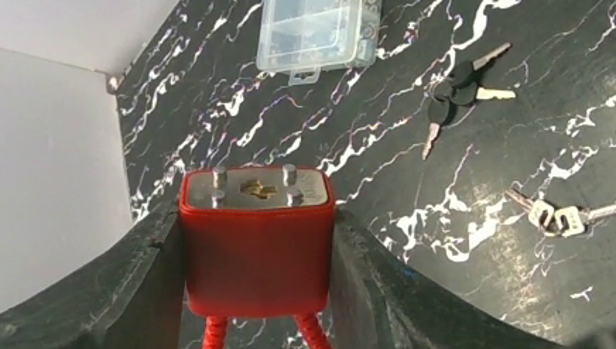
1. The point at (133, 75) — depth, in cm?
Around 96.9cm.
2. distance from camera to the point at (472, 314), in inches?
3.4in.
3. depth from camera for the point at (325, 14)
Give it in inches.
Estimated at 23.0in.
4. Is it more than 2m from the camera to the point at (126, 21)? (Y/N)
N
